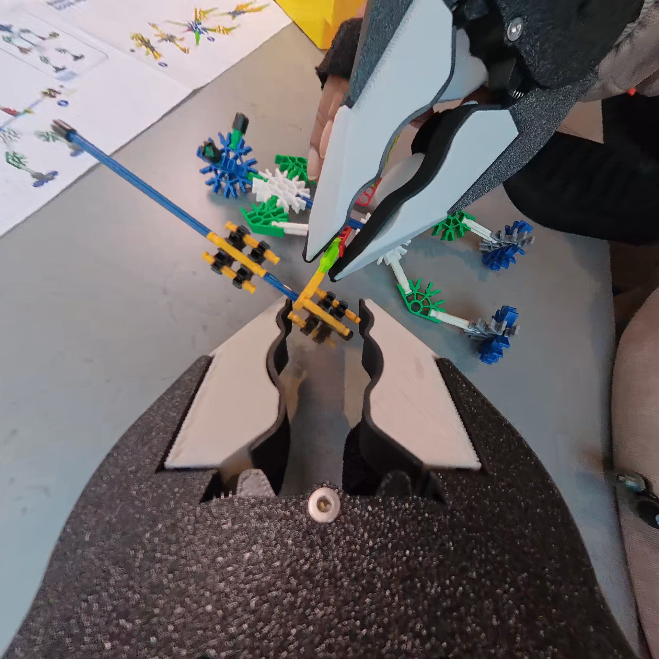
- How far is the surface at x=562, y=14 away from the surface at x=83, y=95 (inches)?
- Approx. 11 in.
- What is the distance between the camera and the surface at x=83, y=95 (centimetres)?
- Approx. 20 cm.
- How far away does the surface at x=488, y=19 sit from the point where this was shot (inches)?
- Approx. 4 in.
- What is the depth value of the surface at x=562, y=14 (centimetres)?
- Approx. 10 cm.
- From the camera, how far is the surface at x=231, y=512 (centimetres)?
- Approx. 5 cm.
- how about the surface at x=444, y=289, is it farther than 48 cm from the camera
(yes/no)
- No.
